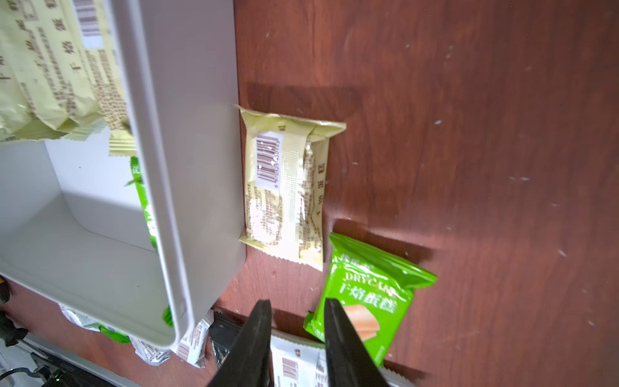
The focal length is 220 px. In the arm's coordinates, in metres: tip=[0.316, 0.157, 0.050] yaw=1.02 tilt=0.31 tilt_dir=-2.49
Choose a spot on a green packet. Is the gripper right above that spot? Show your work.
Green packet: pixel (368, 291)
Where the gripper would land: (318, 268)
Error right in the image ≈ 0.028 m
Error up in the image ≈ -0.003 m
Image right, in the arm's axes = (cos(yaw), sin(yaw)) = (cos(1.02), sin(1.02)) = (0.523, 0.852)
Image up, in the arm's axes = (-sin(yaw), cos(yaw)) = (-0.852, 0.523)
Move = error right × image right + error up × image up = 0.028 × (0.523, 0.852) + (-0.003) × (-0.852, 0.523) = (0.017, 0.022) m
New position = tip + move = (0.316, 0.157) + (0.017, 0.022) = (0.333, 0.179) m
Distance to move = √(0.017² + 0.022²) = 0.028 m
Lined up (within 0.02 m)? 0.028 ≥ 0.02, so no
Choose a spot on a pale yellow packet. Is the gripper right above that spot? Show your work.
Pale yellow packet: pixel (285, 191)
Where the gripper would land: (318, 268)
Error right in the image ≈ -0.016 m
Error up in the image ≈ 0.044 m
Image right, in the arm's axes = (cos(yaw), sin(yaw)) = (cos(1.02), sin(1.02)) = (0.523, 0.852)
Image up, in the arm's axes = (-sin(yaw), cos(yaw)) = (-0.852, 0.523)
Move = error right × image right + error up × image up = -0.016 × (0.523, 0.852) + 0.044 × (-0.852, 0.523) = (-0.046, 0.009) m
New position = tip + move = (0.316, 0.157) + (-0.046, 0.009) = (0.270, 0.166) m
Distance to move = √((-0.046)² + 0.009²) = 0.047 m
Lined up (within 0.02 m)? 0.047 ≥ 0.02, so no
